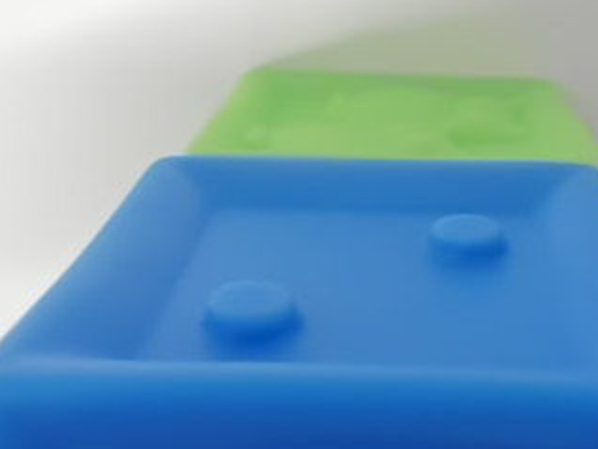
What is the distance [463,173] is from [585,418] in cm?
4.1

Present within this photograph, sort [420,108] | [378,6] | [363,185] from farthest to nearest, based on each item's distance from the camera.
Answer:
1. [378,6]
2. [420,108]
3. [363,185]

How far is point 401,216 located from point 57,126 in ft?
0.30

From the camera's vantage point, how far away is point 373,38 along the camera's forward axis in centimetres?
16.0

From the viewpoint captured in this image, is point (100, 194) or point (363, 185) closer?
point (363, 185)

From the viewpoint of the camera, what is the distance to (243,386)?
2.68 inches

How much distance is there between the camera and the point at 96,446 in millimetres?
69

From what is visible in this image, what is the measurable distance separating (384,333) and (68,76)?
0.11 m

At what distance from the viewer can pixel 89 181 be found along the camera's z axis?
0.17 m

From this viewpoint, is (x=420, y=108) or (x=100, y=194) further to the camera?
(x=100, y=194)

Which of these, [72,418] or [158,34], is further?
[158,34]

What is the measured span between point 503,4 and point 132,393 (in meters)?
0.11

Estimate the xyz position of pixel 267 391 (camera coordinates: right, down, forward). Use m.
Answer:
(-0.002, 0.012, 0.068)

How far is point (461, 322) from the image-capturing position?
3.03 inches

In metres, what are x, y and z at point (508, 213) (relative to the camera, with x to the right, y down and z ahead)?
(0.022, -0.001, 0.098)

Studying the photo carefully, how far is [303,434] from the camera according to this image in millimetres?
68

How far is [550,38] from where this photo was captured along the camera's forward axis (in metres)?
0.16

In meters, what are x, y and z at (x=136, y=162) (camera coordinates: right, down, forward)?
(-0.029, -0.011, 0.172)

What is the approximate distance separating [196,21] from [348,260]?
8.6cm

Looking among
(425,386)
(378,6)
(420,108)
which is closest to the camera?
(425,386)

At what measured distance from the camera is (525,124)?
13.0 centimetres

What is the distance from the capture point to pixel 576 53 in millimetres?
157
